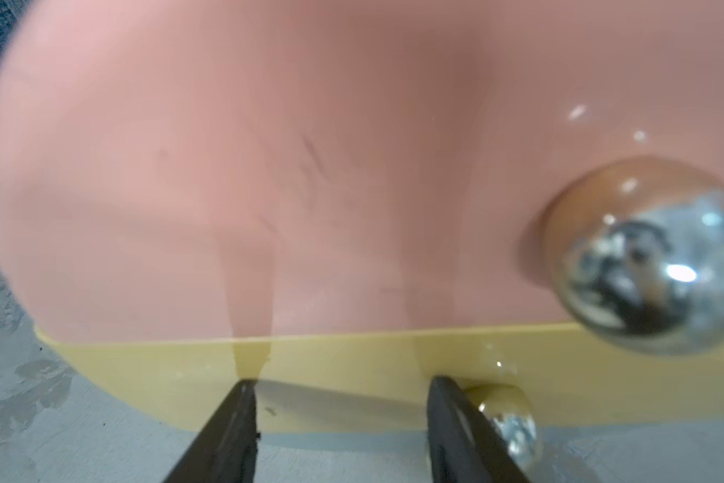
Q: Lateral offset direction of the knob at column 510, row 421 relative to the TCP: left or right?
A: right
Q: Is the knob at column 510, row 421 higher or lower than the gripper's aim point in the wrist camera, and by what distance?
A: down: 1 mm
